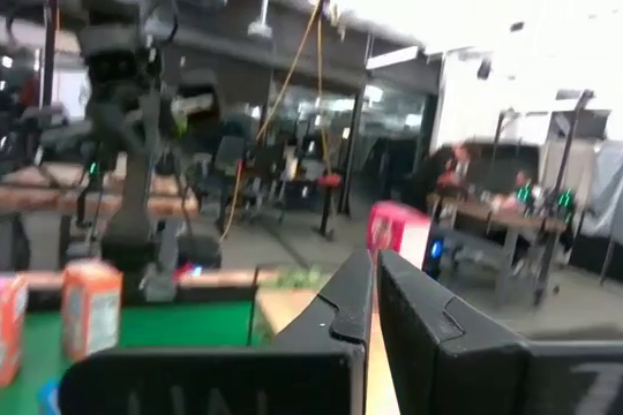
Sideways, where's the orange box near (91, 278) compared to the fingertips (cm)?
=> 29.5 left
Report the depth value at the orange box near (91, 278). Report lengths in cm. Digits only.
=> 41.4
Looking at the wrist camera feed, what's the up/down separation between the orange box near (91, 278) and the gripper's pointing line (cm)?
=> 16.4 down
